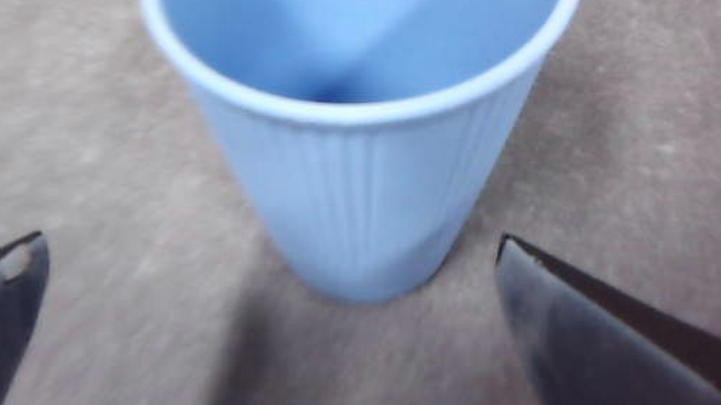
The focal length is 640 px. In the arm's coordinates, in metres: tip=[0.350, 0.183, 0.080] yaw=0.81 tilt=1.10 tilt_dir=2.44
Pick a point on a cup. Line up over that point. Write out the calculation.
Cup: pixel (366, 70)
Where the gripper would land: (274, 249)
Offset right in the picture ≈ 0.025 m
Offset up in the picture ≈ 0.067 m
Picture right, in the arm's axes = (cos(yaw), sin(yaw)) = (cos(0.81), sin(0.81)) = (0.689, 0.724)
Picture up, in the arm's axes = (-sin(yaw), cos(yaw)) = (-0.724, 0.689)
Move = offset right × picture right + offset up × picture up = 0.025 × (0.689, 0.724) + 0.067 × (-0.724, 0.689) = (-0.031, 0.064) m
New position = tip + move = (0.350, 0.183) + (-0.031, 0.064) = (0.319, 0.247) m
Length of the move = √((-0.031)² + 0.064²) = 0.071 m
Already lined up (within 0.02 m)? 0.071 ≥ 0.02, so no
